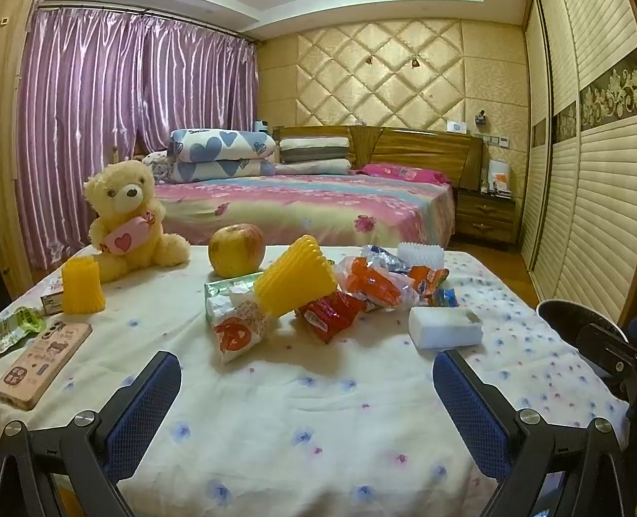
Input: Need depth of the cloth-covered table at pixel 304,422 from the camera.
[1] 22.1 centimetres [2] 4.6 centimetres [3] 2.1 centimetres [4] 10.1 centimetres
Output: 1
Input: dist the bed at pixel 314,204 to the teddy bear at pixel 129,219?
[1] 350.7 centimetres [2] 113.0 centimetres [3] 199.1 centimetres [4] 64.1 centimetres
Output: 4
Input: whats closer to the camera the teddy bear at pixel 129,219 or the white-and-red wrapper at pixel 237,330
[1] the white-and-red wrapper [2] the teddy bear
Output: 1
Input: how far behind the white sponge block at pixel 445,333, depth-wise, is the apple at pixel 237,248?
[1] 28.2 centimetres [2] 7.1 centimetres [3] 56.2 centimetres [4] 14.2 centimetres
Output: 4
Input: The white-and-red wrapper at pixel 237,330 and the white sponge block at pixel 445,333: distance?
[1] 20.8 centimetres [2] 9.7 centimetres
Output: 1
Input: Does the red packet at pixel 329,315 fall at a range of less than 60 centimetres from the camera?
[1] Yes [2] No
Output: 1
Input: What's the distance from my viewpoint to the bed at pixel 314,204?
[1] 100.2 centimetres [2] 62.5 centimetres [3] 160.5 centimetres [4] 257.3 centimetres
Output: 1
Input: Which is nearest the camera out of the surface at 421,141 and the surface at 59,223?
[1] the surface at 59,223 [2] the surface at 421,141
Output: 1
